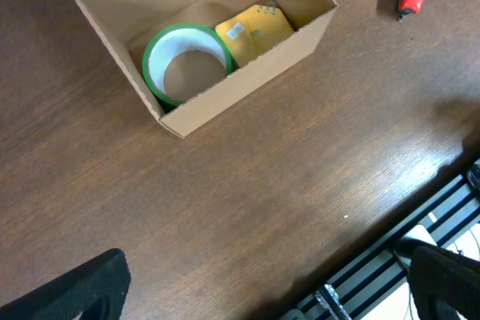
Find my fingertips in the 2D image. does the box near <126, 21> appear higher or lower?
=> Higher.
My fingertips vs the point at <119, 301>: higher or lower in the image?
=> Higher.
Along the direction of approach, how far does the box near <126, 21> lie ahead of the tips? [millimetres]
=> 275 millimetres.
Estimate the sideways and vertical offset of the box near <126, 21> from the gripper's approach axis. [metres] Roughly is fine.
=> Left by 0.16 metres / up by 0.07 metres.
